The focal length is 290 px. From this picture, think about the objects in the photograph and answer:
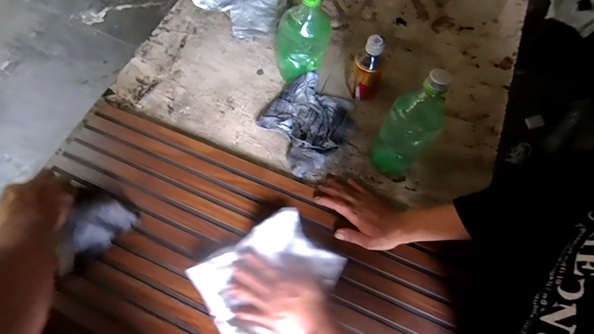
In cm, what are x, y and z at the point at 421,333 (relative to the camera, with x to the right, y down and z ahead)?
(18.6, 24.9, 43.5)

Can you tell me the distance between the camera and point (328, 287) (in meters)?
0.441

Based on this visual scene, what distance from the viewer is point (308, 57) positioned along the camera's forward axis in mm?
565

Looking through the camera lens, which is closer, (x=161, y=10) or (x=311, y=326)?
(x=311, y=326)

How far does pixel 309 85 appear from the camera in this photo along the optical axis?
23.62 inches

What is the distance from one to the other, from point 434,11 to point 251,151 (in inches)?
22.52

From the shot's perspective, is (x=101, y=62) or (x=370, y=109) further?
(x=101, y=62)

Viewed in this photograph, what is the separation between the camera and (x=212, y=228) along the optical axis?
49.6cm

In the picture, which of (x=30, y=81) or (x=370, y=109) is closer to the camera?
(x=370, y=109)

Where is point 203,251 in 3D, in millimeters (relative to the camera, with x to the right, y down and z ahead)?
(-155, 139, 480)

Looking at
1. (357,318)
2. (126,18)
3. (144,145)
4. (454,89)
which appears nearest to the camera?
(357,318)

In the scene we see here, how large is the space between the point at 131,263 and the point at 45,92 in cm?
182.4

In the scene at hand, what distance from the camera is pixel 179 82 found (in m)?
0.632

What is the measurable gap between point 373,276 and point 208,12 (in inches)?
27.28

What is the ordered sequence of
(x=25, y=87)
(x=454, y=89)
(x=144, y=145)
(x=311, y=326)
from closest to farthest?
(x=311, y=326), (x=144, y=145), (x=454, y=89), (x=25, y=87)

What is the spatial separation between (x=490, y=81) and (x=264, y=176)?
21.02 inches

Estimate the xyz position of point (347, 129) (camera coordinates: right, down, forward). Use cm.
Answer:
(10.0, -7.5, 57.7)

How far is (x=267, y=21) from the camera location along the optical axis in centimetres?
68.8

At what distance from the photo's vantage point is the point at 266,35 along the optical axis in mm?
674

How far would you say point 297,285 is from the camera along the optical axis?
0.431 metres

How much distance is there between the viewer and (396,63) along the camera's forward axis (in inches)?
25.34

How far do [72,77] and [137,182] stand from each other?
169.9 cm

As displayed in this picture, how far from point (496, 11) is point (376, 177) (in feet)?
1.900
